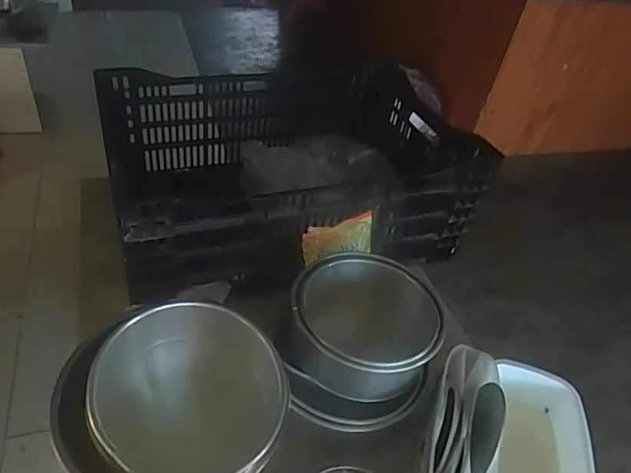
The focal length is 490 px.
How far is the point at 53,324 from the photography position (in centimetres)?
145.7

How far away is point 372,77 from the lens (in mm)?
1030

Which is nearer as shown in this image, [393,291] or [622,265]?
[393,291]

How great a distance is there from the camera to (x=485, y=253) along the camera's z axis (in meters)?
2.205

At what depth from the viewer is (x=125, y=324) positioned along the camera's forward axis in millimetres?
509

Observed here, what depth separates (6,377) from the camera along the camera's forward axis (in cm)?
132.1

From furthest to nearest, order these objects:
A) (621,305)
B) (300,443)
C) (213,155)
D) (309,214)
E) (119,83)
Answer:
(621,305)
(213,155)
(119,83)
(309,214)
(300,443)

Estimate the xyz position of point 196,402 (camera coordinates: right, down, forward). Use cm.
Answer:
(-13.4, 18.6, 54.6)

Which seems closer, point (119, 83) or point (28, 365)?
point (119, 83)

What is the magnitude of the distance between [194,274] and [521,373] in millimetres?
491

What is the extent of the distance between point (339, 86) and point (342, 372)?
0.639m

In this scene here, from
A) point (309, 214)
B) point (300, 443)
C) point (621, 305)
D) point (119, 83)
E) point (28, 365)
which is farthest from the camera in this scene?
point (621, 305)

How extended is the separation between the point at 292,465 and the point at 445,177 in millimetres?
482

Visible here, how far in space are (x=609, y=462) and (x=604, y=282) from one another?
1.037m

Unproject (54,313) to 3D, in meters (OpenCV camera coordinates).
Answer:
(-0.812, 0.240, 1.487)

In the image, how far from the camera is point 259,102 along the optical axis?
100.7cm

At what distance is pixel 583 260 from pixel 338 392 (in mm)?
2078

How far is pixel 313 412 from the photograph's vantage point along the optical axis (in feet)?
1.957

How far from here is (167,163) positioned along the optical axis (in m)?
1.002

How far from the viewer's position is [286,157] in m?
0.996

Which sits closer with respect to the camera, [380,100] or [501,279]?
[380,100]

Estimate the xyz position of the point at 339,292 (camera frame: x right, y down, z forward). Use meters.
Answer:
(0.033, 0.077, 0.685)

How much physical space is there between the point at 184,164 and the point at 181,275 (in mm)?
382
